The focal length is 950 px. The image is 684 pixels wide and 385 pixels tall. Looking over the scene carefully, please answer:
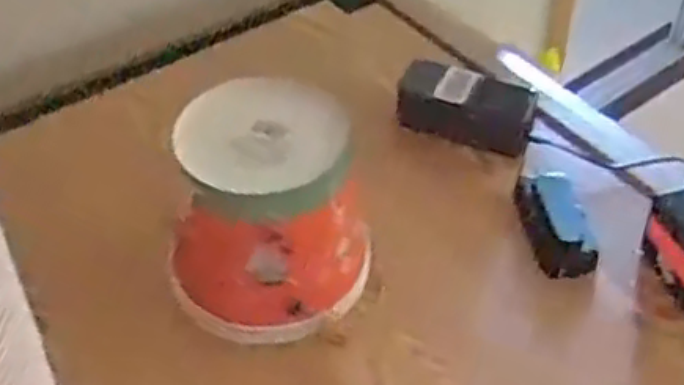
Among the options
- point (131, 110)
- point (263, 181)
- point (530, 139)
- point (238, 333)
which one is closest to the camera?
point (263, 181)

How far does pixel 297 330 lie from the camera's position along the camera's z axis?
2.439ft

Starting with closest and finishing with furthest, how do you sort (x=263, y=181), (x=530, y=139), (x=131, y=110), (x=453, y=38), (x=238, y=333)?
1. (x=263, y=181)
2. (x=238, y=333)
3. (x=530, y=139)
4. (x=131, y=110)
5. (x=453, y=38)

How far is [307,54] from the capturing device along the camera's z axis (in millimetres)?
1050

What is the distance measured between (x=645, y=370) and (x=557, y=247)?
12.6 cm

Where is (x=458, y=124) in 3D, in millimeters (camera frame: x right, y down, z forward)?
(109, -63, 880)

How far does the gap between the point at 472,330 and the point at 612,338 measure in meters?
0.113

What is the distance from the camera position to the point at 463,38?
1.112m

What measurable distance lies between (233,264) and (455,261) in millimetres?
191

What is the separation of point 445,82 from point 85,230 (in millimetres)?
423

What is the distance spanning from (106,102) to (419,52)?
33.7 centimetres

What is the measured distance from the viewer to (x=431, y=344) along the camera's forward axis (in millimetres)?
759

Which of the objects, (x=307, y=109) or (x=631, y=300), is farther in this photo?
(x=631, y=300)

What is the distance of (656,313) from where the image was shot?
77.9 centimetres

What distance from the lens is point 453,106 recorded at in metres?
0.877

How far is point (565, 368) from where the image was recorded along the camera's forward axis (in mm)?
756

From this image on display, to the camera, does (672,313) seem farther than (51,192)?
No

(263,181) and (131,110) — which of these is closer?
(263,181)

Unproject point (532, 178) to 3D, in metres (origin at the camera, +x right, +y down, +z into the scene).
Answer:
(0.173, -0.013, 0.861)

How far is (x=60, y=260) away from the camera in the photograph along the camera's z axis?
3.392 feet

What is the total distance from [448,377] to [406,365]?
0.034 m

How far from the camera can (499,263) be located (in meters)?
0.810

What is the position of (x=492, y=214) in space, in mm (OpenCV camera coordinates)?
(133, 19, 838)
